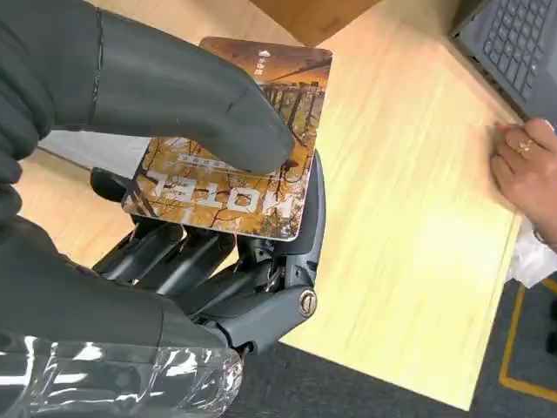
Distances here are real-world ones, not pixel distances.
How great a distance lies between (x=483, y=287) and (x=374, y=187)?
0.201m

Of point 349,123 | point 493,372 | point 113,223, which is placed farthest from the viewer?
point 493,372

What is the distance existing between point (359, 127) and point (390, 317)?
19.0cm

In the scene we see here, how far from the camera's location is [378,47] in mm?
366

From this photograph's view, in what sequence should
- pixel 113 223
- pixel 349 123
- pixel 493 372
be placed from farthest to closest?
pixel 493 372
pixel 349 123
pixel 113 223

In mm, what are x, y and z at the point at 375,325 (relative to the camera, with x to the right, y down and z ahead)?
(95, 114, 365)

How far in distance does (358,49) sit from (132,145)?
0.232 m

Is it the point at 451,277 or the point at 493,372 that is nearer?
the point at 451,277

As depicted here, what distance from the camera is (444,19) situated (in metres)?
0.412

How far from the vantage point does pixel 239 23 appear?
0.990 ft

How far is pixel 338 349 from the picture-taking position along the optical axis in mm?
343

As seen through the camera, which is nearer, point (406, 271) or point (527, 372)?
point (406, 271)

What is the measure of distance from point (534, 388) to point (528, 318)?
1.136 feet

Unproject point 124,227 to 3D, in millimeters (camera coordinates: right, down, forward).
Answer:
(-105, 13, 257)

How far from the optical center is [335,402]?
3.924 ft

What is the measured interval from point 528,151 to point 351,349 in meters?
0.296

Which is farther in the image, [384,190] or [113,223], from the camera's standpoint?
[384,190]

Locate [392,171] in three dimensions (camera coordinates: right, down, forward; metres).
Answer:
(0.115, -0.038, 0.378)

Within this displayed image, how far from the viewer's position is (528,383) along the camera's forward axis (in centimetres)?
167.4

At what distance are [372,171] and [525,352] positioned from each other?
1.779 metres

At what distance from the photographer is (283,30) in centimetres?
32.0

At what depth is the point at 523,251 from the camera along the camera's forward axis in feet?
2.535

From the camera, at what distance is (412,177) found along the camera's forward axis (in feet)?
1.284
